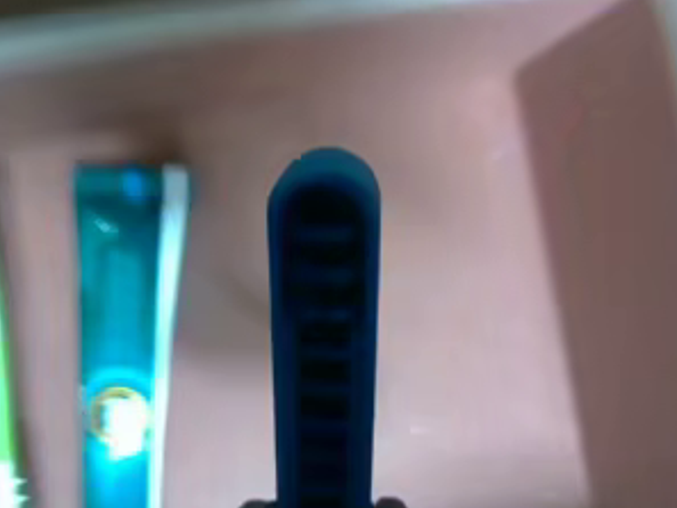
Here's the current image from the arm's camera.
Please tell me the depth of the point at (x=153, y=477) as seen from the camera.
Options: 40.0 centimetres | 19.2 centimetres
19.2 centimetres
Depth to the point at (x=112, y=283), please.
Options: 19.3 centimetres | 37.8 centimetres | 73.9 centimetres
19.3 centimetres
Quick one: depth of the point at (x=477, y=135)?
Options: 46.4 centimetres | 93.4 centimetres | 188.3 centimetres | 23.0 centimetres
23.0 centimetres
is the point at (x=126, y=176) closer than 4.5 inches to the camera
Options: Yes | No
No
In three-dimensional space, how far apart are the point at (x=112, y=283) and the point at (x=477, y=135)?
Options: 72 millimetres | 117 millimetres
117 millimetres
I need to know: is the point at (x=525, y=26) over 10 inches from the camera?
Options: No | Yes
No
